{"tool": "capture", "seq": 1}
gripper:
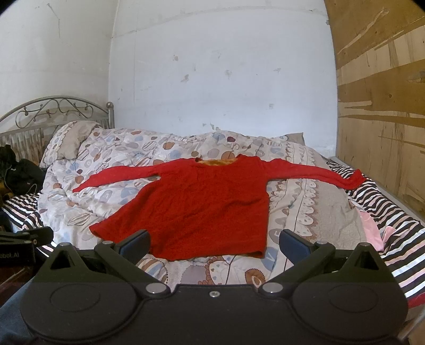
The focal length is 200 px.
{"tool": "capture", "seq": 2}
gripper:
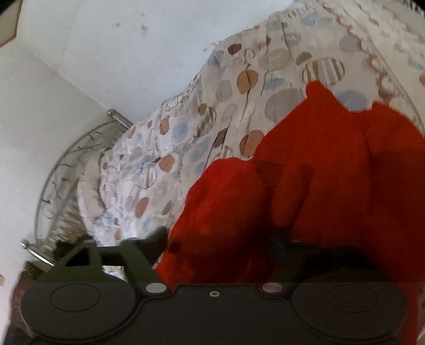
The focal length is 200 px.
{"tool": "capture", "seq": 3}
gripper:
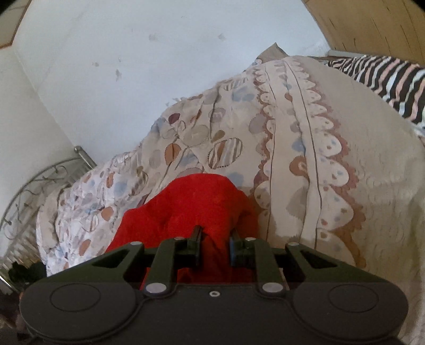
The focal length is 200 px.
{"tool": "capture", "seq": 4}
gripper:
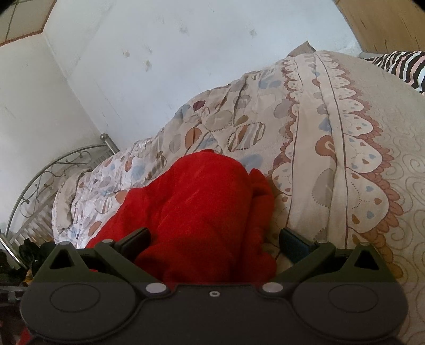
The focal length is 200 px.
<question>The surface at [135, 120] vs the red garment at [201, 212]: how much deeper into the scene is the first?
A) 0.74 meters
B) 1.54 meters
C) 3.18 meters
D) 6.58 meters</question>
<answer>B)</answer>
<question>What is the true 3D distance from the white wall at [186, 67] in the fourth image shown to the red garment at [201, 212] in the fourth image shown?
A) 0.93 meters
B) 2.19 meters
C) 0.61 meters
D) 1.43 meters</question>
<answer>D)</answer>
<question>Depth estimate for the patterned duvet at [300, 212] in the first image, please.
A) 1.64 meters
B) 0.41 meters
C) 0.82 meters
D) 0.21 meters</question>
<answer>B)</answer>
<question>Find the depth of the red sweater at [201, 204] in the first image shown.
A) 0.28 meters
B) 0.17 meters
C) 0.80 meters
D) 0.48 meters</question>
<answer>D)</answer>
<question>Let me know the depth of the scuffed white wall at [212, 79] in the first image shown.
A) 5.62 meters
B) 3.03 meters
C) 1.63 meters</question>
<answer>C)</answer>
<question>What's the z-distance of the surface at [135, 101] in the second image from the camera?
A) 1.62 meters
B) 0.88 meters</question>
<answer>A)</answer>
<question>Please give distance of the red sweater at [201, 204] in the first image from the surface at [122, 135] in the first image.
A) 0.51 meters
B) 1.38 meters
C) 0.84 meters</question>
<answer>C)</answer>
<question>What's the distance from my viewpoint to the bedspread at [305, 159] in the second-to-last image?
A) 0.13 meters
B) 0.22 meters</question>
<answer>B)</answer>
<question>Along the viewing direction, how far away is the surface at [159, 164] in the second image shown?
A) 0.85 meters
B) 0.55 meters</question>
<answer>B)</answer>
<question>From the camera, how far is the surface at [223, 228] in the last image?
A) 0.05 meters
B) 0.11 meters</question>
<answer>B)</answer>
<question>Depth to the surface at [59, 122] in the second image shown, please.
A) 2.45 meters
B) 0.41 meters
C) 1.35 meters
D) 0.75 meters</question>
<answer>C)</answer>
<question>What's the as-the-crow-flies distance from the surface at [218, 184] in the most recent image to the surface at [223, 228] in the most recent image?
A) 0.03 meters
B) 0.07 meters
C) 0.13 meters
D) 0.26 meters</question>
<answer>A)</answer>
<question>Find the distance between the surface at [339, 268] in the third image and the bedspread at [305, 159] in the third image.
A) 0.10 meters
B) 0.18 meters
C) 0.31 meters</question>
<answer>B)</answer>
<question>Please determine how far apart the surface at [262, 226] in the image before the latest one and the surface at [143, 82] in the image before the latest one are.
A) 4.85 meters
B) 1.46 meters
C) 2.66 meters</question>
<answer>B)</answer>
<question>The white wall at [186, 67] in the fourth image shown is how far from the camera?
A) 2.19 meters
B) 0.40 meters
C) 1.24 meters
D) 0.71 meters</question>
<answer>C)</answer>
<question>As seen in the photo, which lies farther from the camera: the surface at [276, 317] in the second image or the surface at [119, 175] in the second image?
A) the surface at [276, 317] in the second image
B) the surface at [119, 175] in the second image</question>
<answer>B)</answer>
